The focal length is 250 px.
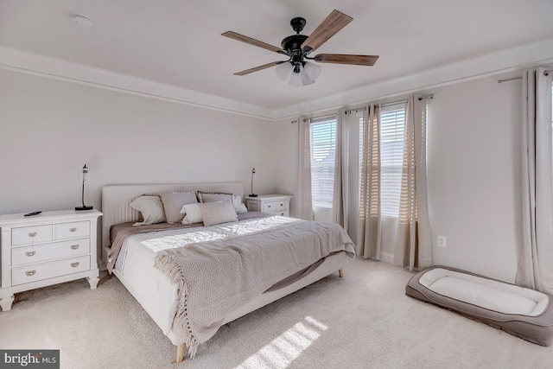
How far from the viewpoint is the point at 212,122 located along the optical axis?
4.19 metres

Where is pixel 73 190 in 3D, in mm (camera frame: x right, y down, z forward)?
(-2376, 71, 2957)

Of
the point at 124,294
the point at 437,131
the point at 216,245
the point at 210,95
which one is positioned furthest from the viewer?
the point at 210,95

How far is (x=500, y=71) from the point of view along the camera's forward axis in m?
2.64

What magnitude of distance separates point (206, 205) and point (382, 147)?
2.53 metres

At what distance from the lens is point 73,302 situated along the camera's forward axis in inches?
94.2

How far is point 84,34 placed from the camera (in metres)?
2.23

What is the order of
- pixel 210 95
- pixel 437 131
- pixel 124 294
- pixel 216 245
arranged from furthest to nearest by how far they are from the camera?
pixel 210 95 → pixel 437 131 → pixel 124 294 → pixel 216 245

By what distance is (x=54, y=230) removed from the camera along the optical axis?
2426 millimetres

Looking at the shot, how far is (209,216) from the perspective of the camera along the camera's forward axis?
305 centimetres

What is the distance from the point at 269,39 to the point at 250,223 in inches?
77.7

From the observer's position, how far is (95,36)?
7.43 feet

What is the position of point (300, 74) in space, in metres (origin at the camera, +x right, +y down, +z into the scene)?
(0.21, -0.96, 2.22)

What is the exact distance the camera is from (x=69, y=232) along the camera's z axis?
2.50m

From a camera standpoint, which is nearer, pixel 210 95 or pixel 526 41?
pixel 526 41

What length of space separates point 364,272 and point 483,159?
1860 millimetres

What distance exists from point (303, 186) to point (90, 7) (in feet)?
11.5

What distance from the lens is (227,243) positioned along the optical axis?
2209 mm

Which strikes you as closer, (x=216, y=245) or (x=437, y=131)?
(x=216, y=245)

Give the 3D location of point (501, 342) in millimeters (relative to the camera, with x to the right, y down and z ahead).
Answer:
(1681, 1181, 1892)

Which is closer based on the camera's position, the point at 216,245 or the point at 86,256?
the point at 216,245

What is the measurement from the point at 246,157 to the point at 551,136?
392 centimetres

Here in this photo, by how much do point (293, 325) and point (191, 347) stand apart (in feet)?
2.77
